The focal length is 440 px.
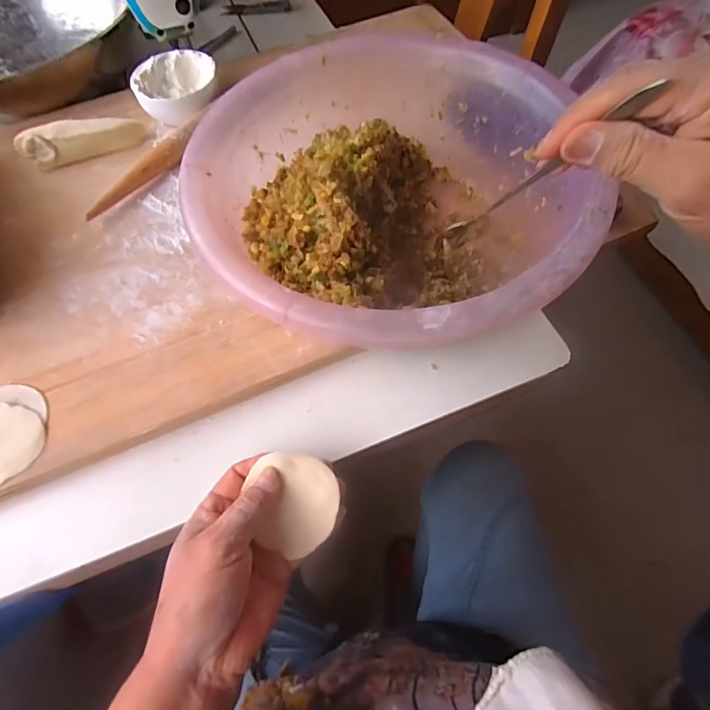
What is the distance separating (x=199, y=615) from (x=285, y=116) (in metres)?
0.375

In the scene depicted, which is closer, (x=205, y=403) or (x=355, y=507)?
(x=205, y=403)

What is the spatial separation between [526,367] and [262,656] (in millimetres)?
423

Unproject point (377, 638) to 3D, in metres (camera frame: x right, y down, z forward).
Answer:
(0.023, 0.290, 0.450)

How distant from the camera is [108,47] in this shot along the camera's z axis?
0.529 metres

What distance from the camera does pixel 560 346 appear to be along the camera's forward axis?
0.364 metres

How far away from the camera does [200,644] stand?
242 millimetres

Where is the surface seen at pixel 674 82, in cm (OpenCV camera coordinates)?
(13.4, -11.4, 18.4)

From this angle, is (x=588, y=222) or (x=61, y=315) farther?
(x=61, y=315)

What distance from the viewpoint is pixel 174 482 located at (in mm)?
337

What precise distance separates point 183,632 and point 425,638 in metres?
0.272

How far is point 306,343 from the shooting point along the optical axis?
1.190 feet

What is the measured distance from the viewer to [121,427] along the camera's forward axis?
335 mm

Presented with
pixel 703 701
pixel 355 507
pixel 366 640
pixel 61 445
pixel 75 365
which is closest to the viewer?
pixel 703 701

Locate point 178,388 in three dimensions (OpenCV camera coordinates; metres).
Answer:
(-0.140, 0.027, 0.349)

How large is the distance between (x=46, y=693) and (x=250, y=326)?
47.1 centimetres

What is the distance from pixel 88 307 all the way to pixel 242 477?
217 mm

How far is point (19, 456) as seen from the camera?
32.4cm

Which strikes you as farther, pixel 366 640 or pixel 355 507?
pixel 355 507

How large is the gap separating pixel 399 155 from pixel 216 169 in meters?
0.161

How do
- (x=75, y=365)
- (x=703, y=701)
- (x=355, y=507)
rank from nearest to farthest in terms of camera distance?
(x=703, y=701) < (x=75, y=365) < (x=355, y=507)

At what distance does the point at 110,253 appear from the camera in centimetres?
41.6

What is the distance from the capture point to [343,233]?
295mm
